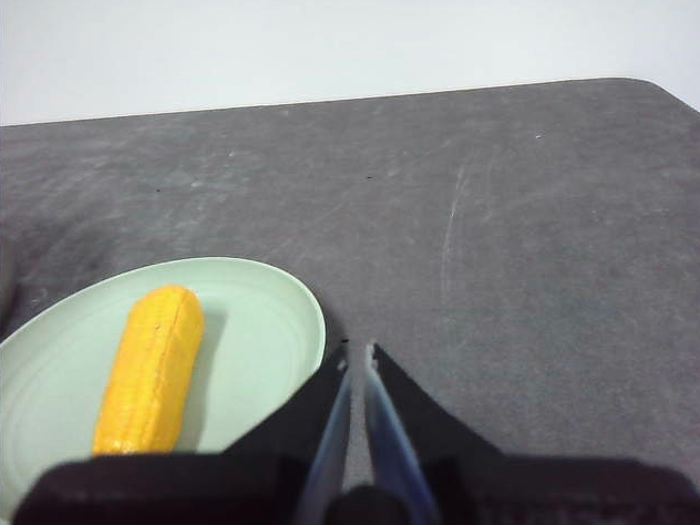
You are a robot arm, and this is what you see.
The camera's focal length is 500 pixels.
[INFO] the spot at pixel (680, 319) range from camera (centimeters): 29.7
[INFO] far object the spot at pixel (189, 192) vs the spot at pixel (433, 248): spot at pixel (189, 192)
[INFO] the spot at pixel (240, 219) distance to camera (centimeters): 46.6
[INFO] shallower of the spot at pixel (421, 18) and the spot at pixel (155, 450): spot at pixel (155, 450)
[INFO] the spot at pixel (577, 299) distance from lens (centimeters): 32.2
